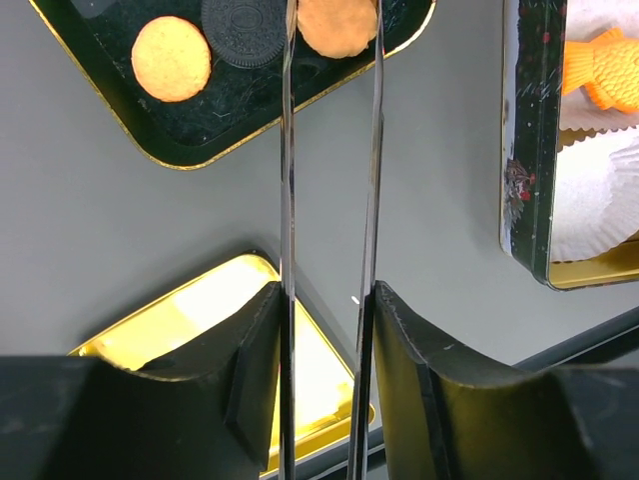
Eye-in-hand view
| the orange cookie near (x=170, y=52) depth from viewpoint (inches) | 8.2 |
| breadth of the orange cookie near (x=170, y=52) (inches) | 1.6 |
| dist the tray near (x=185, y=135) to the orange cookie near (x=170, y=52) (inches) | 1.8 |
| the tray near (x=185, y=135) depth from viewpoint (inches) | 9.1 |
